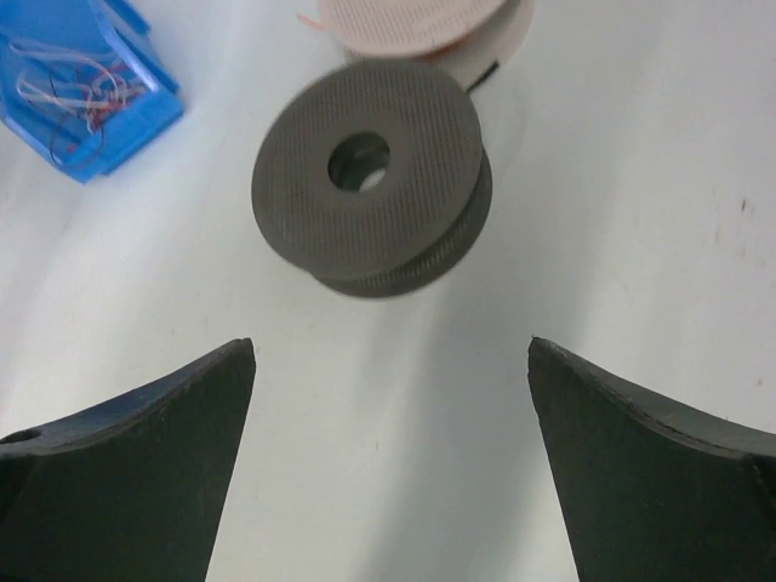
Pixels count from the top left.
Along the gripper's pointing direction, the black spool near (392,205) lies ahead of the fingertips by 7.8 inches.
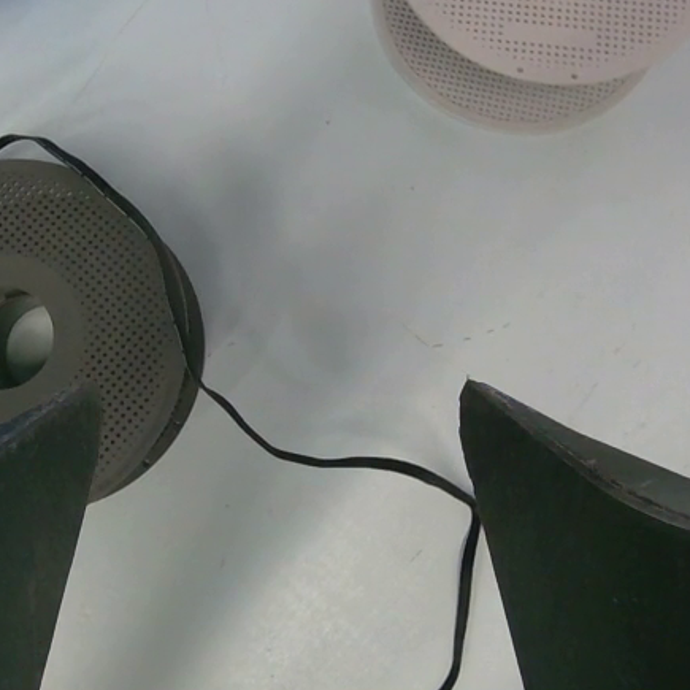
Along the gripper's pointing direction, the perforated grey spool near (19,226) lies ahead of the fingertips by 6.8 inches.
